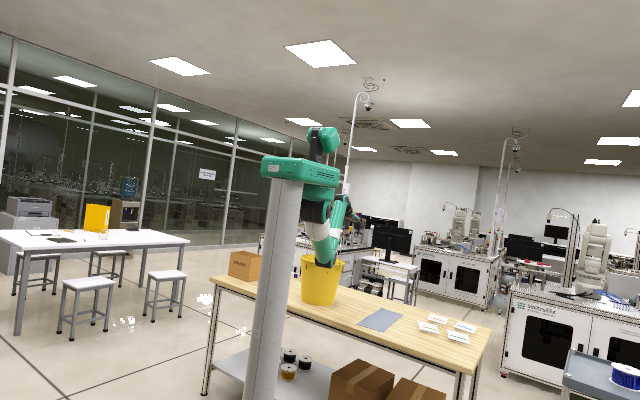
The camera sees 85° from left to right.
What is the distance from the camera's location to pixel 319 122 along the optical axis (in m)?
7.307

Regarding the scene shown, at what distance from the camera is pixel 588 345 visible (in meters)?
3.015

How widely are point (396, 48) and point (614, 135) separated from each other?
13.873 feet

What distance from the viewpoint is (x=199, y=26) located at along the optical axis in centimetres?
353.2

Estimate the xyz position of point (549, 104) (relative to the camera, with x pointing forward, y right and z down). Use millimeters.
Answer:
(4394, 2865, -1192)

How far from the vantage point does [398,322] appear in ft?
6.581

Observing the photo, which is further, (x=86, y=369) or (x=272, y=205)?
(x=86, y=369)

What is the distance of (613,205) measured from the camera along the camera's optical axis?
8.603 metres

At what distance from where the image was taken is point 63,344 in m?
2.858

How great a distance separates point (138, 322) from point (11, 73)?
3.784 meters

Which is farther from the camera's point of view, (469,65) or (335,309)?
(469,65)

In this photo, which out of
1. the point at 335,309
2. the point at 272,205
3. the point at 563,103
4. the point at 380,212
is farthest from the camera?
the point at 380,212

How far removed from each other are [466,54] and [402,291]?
13.772 ft

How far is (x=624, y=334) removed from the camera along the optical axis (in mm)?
2883

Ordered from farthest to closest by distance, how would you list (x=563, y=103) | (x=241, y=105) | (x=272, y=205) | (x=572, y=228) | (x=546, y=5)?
(x=241, y=105) > (x=563, y=103) > (x=572, y=228) > (x=546, y=5) > (x=272, y=205)

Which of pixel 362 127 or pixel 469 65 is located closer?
pixel 469 65

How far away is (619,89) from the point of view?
3.668 m

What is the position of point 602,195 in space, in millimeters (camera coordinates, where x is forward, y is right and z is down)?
(8728, 7004, -112)

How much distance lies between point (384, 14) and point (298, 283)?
7.325ft

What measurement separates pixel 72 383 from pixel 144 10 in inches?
125.62

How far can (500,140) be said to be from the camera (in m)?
6.704

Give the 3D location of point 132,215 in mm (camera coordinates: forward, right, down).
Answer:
(5906, -3146, 260)

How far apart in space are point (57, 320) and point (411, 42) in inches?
164.54
